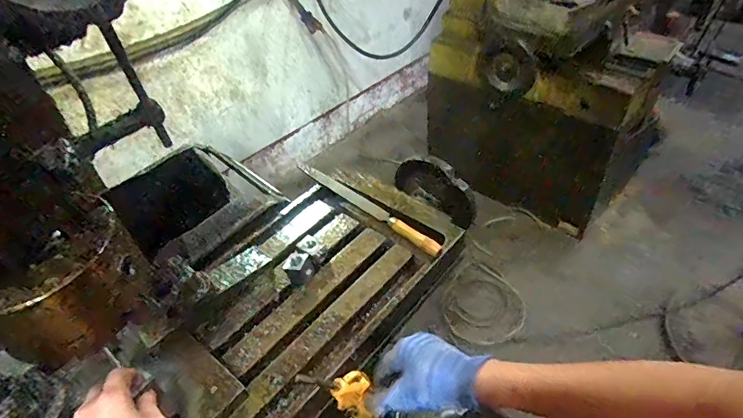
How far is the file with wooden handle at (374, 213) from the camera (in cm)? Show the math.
Endpoints: (306, 164), (438, 253)
Physical size: about 23.3 cm
Size in the image = sqrt((438 - 306)^2 + (253 - 164)^2) = 159 px
Focal length: about 450 px
Distance = focal length * physical size / size in the image = 450 * 23.3 / 159 = 65.9 cm
